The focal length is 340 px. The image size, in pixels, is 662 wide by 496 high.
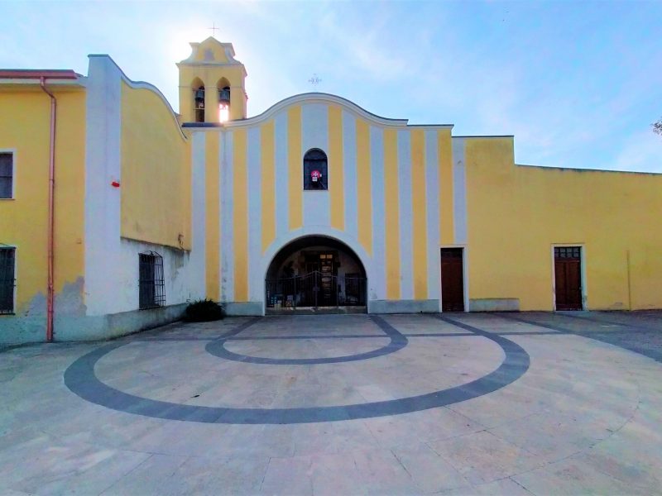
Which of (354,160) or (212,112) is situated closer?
(354,160)

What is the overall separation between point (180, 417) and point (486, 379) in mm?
4242

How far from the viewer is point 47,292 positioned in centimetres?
816

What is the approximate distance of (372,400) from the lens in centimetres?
436

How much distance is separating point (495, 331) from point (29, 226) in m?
12.1

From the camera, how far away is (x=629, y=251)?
44.8 ft

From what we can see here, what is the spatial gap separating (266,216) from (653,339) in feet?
39.0

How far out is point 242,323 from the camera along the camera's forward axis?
441 inches

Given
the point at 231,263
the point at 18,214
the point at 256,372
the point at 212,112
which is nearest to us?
the point at 256,372

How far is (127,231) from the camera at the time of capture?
8.95 metres

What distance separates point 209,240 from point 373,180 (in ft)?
22.1

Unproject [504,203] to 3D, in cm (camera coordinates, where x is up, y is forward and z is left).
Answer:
(174, 1341, -681)

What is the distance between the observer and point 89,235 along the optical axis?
8.26 metres

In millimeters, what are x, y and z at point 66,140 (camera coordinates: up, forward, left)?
(2686, 8492, 6576)

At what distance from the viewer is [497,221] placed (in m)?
13.4

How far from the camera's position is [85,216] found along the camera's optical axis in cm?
831

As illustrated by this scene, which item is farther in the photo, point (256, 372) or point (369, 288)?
point (369, 288)

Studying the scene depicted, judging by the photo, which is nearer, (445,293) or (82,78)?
(82,78)

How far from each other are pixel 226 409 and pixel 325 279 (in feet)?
45.6

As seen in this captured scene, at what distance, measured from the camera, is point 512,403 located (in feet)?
13.9

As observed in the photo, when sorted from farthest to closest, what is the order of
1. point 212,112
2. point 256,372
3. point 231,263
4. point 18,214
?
point 212,112, point 231,263, point 18,214, point 256,372

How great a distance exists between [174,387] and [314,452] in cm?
282

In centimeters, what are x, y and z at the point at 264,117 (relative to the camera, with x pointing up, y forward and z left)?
(509, 1334, 260)
